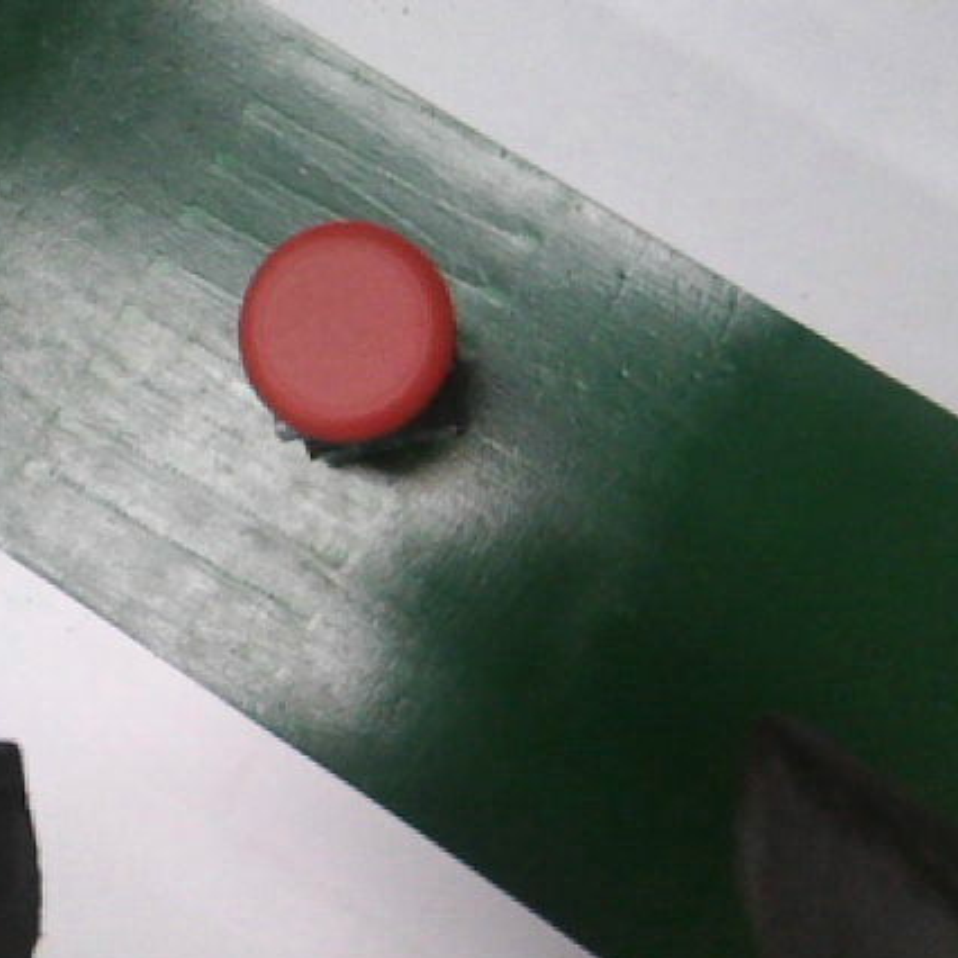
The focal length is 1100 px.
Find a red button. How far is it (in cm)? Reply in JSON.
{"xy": [347, 315], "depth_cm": 18.6}
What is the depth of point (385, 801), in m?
0.261
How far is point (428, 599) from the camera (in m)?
0.262
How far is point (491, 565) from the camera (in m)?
0.261
